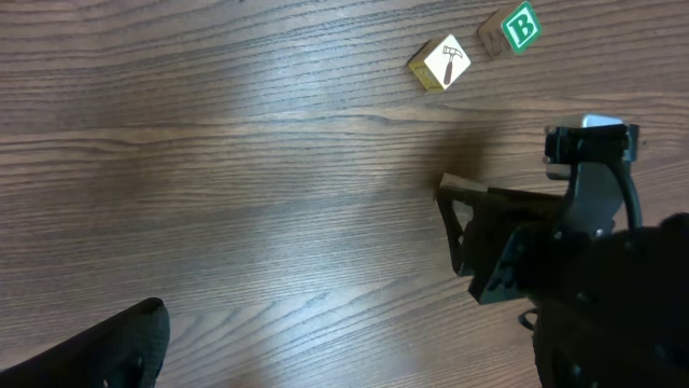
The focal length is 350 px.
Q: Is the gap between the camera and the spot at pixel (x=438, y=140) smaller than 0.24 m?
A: No.
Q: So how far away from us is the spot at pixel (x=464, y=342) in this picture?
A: 0.388 m.
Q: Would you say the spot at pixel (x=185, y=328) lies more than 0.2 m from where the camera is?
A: Yes.
